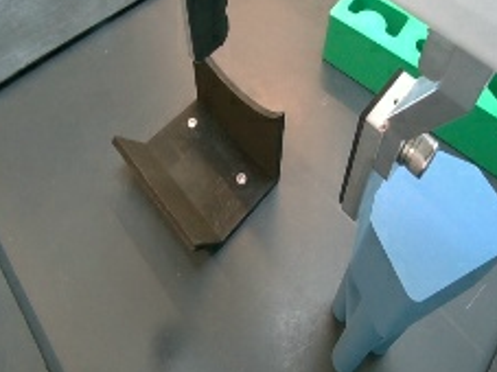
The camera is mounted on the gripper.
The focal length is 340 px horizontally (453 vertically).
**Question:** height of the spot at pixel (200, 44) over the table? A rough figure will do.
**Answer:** 18 cm

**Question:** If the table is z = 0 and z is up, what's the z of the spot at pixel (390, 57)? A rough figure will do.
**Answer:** 4 cm

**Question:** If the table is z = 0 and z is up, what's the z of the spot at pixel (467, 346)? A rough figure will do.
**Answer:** 0 cm

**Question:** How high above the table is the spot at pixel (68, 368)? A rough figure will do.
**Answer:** 0 cm

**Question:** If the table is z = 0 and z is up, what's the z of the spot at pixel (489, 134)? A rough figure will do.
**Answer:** 3 cm

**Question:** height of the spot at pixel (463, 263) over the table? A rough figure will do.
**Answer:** 15 cm

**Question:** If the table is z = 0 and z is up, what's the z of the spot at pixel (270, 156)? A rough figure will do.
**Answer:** 3 cm

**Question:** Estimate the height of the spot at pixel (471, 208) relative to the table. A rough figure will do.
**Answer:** 15 cm

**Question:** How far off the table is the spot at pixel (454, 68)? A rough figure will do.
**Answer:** 22 cm

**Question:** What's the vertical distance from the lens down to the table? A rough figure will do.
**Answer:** 28 cm

